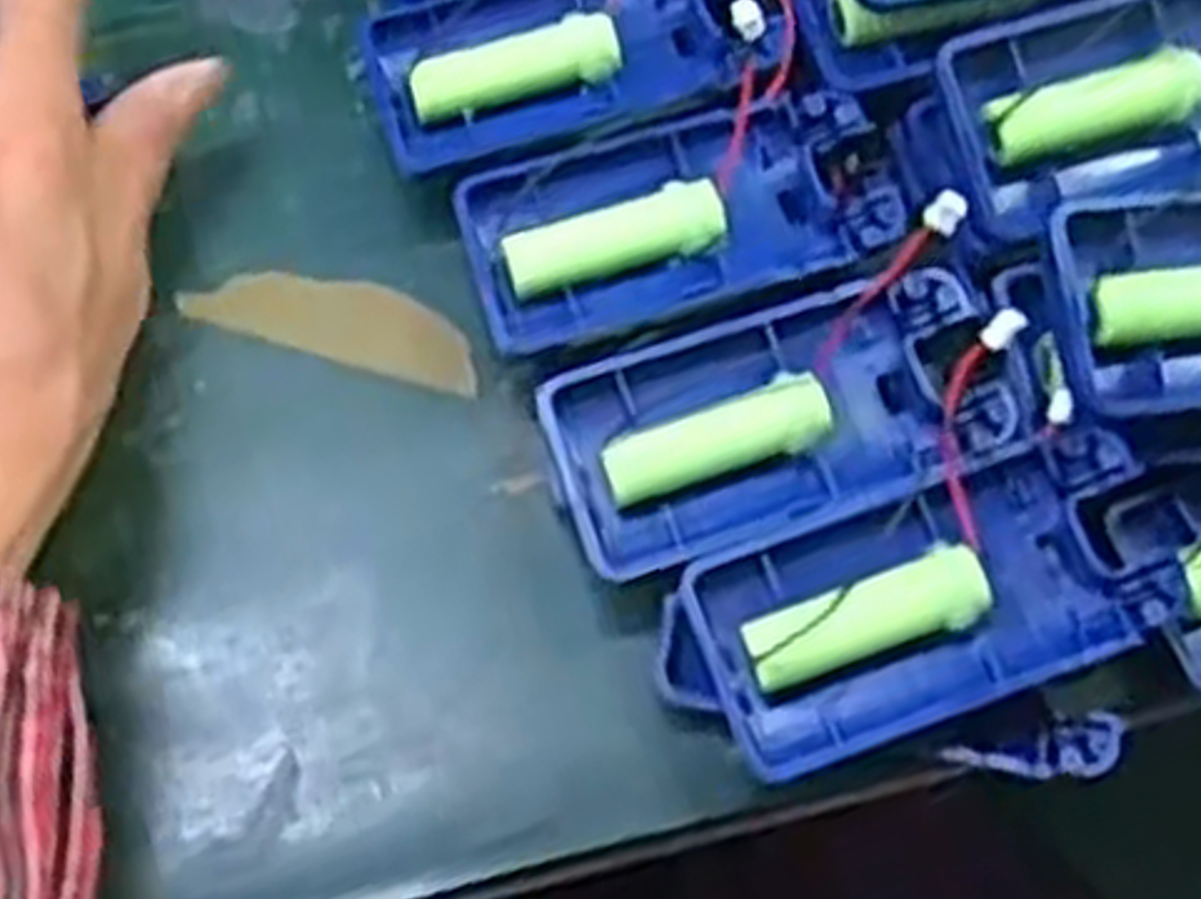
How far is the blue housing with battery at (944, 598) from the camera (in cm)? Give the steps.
Edges: (732, 741), (1149, 584)
Physical size ≈ 8.8 cm
Size in the image = √((1149 − 732)² + (741 − 584)²) = 446 px
Focal length ≈ 1820 px
Distance = focal length × physical size ÷ size in the image = 1820 × 8.8 ÷ 446 = 35.9 cm
